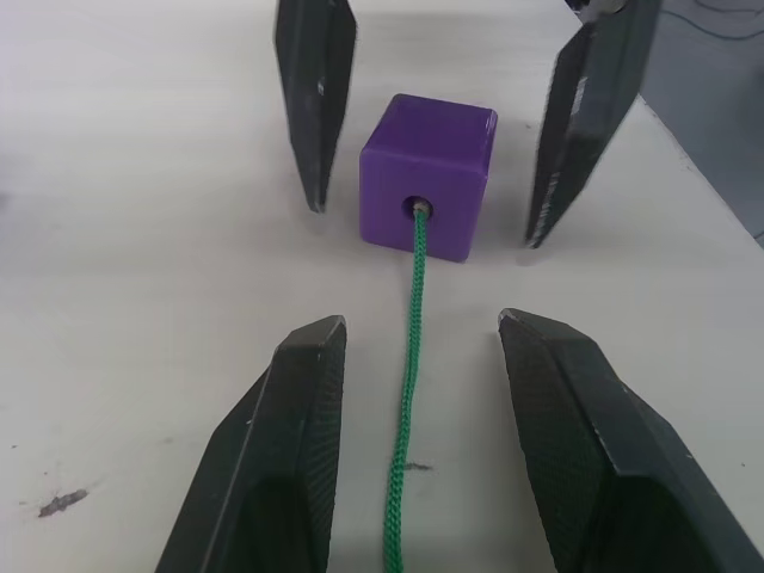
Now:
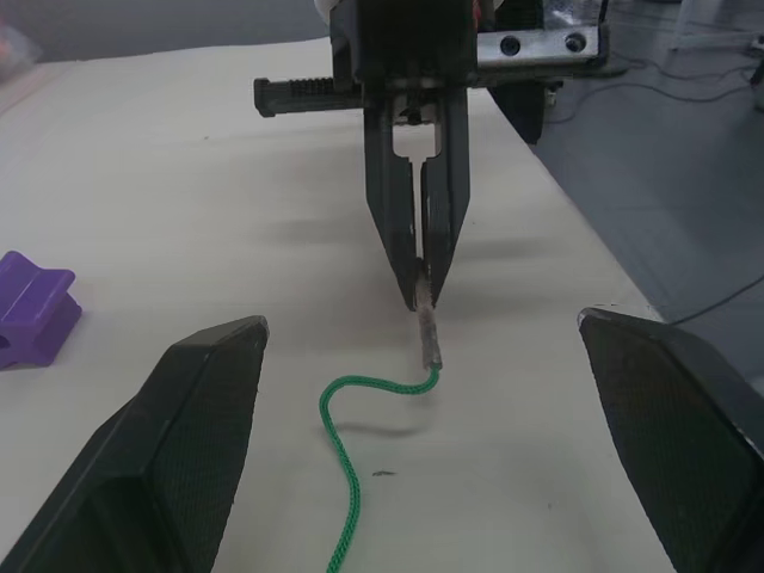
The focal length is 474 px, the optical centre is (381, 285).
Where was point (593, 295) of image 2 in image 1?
[686, 239]
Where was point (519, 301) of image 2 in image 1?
[593, 238]
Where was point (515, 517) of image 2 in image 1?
hidden
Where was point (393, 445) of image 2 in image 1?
[428, 427]
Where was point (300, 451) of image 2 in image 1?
hidden
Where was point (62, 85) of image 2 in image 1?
out of view
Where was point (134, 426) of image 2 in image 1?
on the gripper
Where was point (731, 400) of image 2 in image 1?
on the gripper
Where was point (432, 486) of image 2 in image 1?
[485, 492]
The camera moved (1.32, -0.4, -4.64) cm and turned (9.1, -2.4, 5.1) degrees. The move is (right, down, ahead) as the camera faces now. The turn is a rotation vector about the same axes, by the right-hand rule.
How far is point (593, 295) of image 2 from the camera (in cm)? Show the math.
In image 1: (686, 239)
Lens distortion: small
With the camera's turn undone = (686, 239) rotated by (-9.1, 2.4, -5.1) degrees = (710, 286)
Disparity in x = 710 - 593 = 117 px
Pixels from centre = 710 - 381 = 329 px
Depth = (focal length · move right - pixels from centre · move ahead) / disparity = (474 · 1.32 - 329 · (-4.64)) / 117 = (625.68 - (-1526.56)) / 117 = 2152.24 / 117 = 18.4 cm
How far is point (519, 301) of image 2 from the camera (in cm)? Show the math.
In image 1: (593, 238)
Lens distortion: small
With the camera's turn undone = (593, 238) rotated by (-9.1, 2.4, -5.1) degrees = (614, 293)
Disparity in x = 614 - 519 = 95 px
Pixels from centre = 614 - 381 = 233 px
Depth = (focal length · move right - pixels from centre · move ahead) / disparity = (474 · 1.32 - 233 · (-4.64)) / 95 = (625.68 - (-1081.12)) / 95 = 1706.8 / 95 = 18.0 cm
